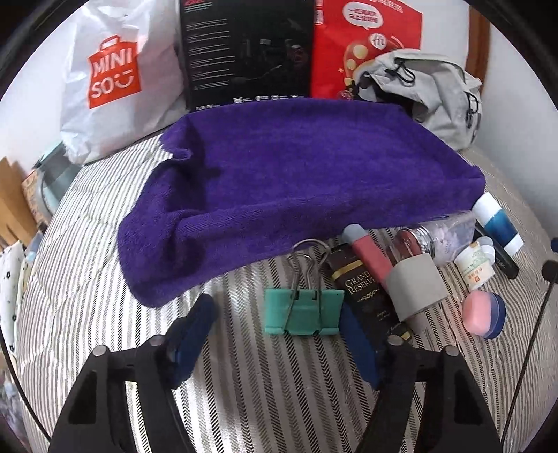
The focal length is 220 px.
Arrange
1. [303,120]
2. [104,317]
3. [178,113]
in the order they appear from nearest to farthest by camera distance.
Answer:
1. [104,317]
2. [303,120]
3. [178,113]

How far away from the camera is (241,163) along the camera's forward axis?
0.201 meters

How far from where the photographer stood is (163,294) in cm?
11.8

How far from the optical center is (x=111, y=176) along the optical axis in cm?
21.9

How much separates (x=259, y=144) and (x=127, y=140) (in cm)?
22.3

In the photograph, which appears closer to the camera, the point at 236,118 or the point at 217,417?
the point at 217,417

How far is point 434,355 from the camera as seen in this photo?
6.0cm

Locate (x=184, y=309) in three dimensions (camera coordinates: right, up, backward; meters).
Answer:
(-0.057, -0.042, -0.120)

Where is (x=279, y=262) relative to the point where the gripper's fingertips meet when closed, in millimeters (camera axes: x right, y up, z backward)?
(3, 21, -10)

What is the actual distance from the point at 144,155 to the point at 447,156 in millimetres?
415

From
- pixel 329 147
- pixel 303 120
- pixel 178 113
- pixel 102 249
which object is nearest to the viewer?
pixel 102 249

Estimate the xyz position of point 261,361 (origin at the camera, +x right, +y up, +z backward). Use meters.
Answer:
(-0.008, -0.064, -0.102)

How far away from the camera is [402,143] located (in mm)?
246

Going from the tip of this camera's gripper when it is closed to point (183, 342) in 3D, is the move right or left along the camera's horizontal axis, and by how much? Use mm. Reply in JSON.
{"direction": "left", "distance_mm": 37}

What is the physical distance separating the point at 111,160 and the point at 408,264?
39.0 centimetres

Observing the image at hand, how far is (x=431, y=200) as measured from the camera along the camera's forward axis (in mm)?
144

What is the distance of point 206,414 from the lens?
8.2cm

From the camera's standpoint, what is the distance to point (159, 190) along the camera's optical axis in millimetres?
127

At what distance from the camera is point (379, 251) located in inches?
5.07

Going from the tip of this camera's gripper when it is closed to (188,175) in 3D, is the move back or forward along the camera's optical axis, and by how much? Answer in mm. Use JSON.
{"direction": "forward", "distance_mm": 31}

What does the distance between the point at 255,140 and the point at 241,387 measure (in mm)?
238

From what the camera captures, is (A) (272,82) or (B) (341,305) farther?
(A) (272,82)

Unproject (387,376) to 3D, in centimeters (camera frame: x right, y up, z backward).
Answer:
(3.8, -4.6, -5.5)

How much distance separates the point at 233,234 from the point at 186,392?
0.316 feet

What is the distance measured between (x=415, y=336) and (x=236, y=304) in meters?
0.116

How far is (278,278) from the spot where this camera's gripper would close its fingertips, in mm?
12
